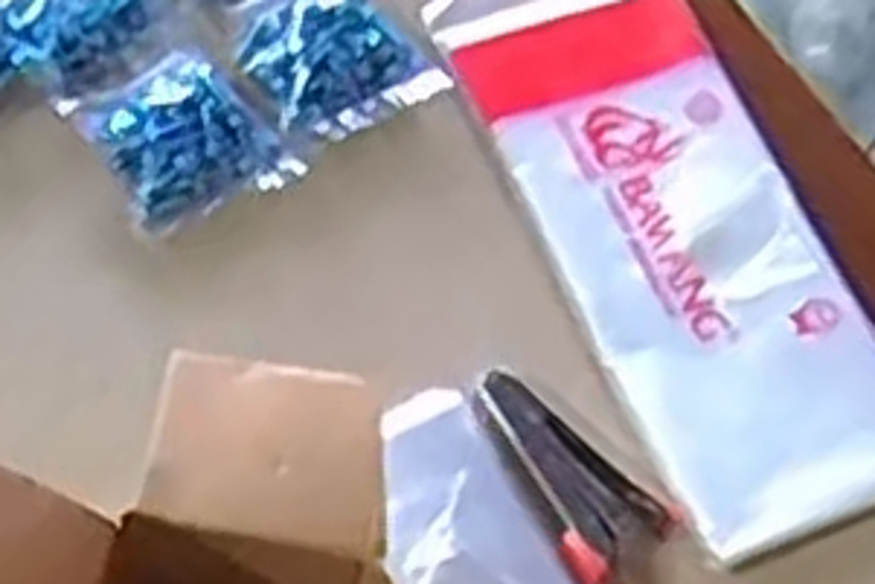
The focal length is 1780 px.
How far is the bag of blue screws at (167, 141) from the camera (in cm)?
74.5
